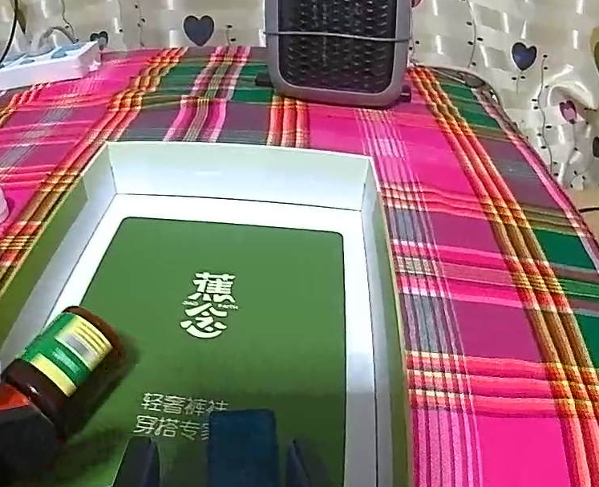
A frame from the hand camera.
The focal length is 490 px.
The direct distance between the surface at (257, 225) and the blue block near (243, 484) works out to 6.0 in.
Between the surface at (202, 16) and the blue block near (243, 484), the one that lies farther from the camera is the surface at (202, 16).
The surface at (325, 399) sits 6.9 in from the camera.
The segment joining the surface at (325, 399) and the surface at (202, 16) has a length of 25.0 in.
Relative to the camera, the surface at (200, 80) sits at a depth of 18.1 in.
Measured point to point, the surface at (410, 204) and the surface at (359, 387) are 5.7 in apart.
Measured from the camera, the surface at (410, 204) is 11.6 in away.
